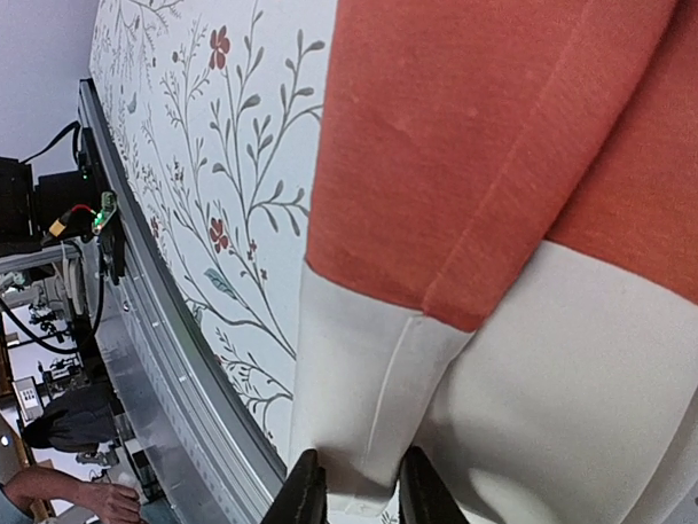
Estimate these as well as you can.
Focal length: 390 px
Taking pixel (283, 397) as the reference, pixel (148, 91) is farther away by 5 cm.
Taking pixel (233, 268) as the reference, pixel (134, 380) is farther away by 25 cm.
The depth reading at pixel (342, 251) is 8 cm.
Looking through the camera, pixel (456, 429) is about 8 cm away.
